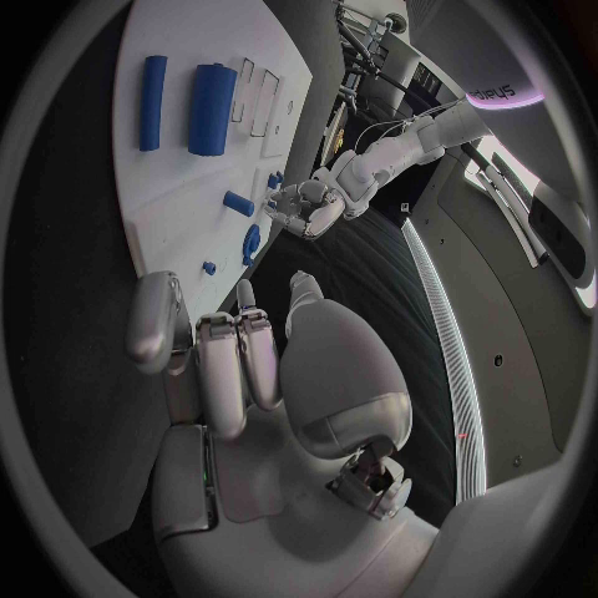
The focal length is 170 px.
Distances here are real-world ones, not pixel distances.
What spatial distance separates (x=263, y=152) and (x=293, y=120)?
0.12 metres

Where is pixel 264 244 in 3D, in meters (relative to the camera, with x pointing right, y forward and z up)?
(-0.090, 0.479, 0.127)

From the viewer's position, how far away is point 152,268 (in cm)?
11.9

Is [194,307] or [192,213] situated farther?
[194,307]

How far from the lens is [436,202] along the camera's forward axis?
1.71 meters

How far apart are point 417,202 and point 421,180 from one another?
1.027ft

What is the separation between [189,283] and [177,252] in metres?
0.05

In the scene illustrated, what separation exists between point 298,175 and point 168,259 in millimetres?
540

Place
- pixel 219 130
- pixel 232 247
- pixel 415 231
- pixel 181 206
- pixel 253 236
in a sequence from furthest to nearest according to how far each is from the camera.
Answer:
pixel 415 231
pixel 253 236
pixel 232 247
pixel 181 206
pixel 219 130

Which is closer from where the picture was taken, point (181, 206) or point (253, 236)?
point (181, 206)

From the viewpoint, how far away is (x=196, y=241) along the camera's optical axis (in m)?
0.17

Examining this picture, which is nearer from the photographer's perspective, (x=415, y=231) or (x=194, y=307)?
(x=194, y=307)

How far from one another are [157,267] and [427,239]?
8.840 ft

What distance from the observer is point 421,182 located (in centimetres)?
200.6

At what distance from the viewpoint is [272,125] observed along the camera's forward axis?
8.13 inches

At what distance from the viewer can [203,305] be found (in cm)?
25.4

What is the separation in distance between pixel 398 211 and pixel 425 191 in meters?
0.55

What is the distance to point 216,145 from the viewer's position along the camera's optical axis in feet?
0.34

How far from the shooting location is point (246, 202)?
7.03 inches

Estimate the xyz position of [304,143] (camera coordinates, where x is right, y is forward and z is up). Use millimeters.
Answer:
(30, 447, 395)

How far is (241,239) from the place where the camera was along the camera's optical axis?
1.009 feet

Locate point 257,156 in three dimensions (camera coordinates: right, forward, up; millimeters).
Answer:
(-61, 227, 182)

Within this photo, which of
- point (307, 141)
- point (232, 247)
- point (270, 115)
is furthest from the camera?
point (307, 141)
